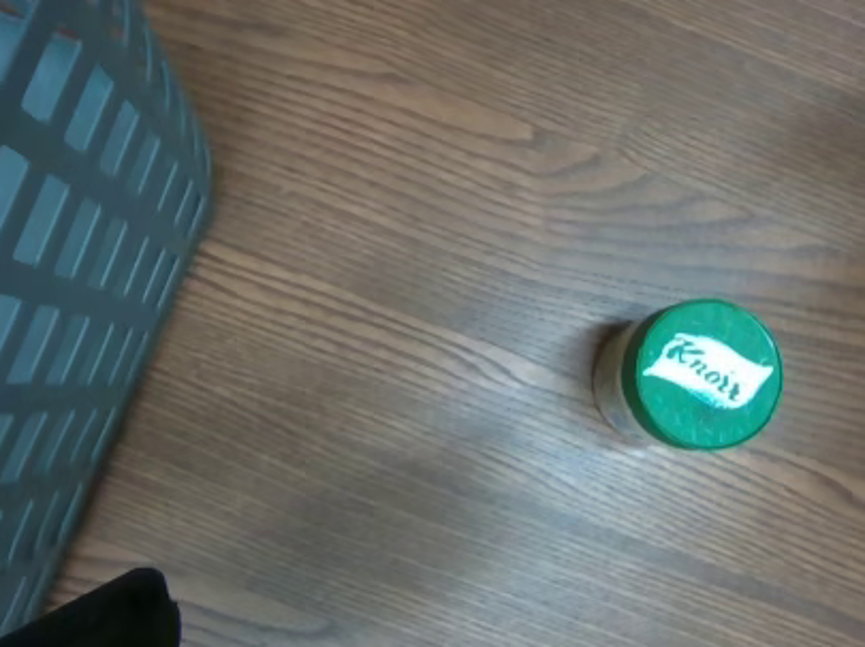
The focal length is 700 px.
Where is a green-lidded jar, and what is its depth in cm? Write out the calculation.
Position in the image: (688, 366)
Edge pixels: (688, 302), (688, 447)
Span in the image = 447 - 302 = 145 px
Physical span ~ 6.2 cm
Distance = focal length * physical span / span in the image = 700 * 6.2 / 145 = 29.9 cm
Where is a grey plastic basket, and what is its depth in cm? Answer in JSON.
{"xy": [20, 159], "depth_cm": 17.9}
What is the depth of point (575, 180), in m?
0.384
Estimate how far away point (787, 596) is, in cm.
37.9
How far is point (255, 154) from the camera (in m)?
0.369
